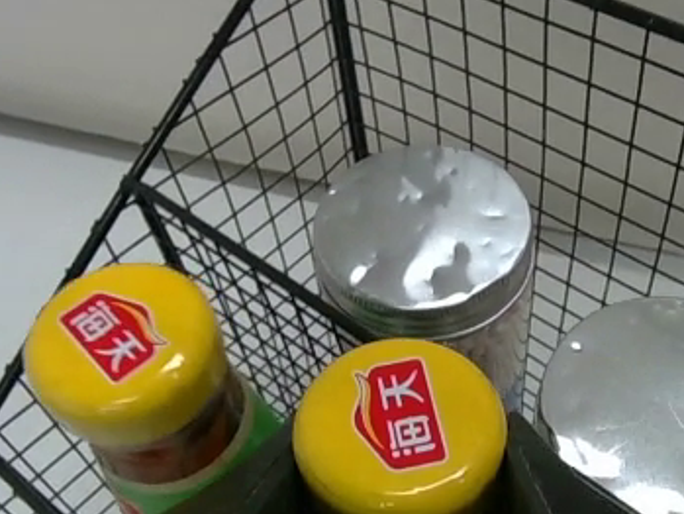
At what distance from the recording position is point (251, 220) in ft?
1.57

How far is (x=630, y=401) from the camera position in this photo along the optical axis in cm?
15.6

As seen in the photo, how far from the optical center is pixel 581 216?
438mm

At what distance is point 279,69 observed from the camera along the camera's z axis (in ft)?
1.50

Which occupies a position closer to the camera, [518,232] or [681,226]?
[518,232]

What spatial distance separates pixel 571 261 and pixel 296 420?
1.012 feet

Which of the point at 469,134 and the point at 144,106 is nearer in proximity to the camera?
the point at 469,134

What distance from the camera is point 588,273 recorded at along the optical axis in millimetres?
417

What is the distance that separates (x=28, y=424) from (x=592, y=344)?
0.33 meters

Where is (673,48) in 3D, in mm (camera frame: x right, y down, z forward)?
(152, -96, 349)

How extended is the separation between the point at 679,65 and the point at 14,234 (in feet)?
1.28

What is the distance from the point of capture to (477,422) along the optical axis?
114 millimetres

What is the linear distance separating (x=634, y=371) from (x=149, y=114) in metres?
0.43

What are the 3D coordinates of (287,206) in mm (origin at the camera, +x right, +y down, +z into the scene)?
(-31, -29, 474)

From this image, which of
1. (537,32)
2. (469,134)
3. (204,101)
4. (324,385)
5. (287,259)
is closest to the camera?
(324,385)

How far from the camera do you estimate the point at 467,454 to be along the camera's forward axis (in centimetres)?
11.1

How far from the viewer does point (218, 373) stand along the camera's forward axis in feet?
0.47
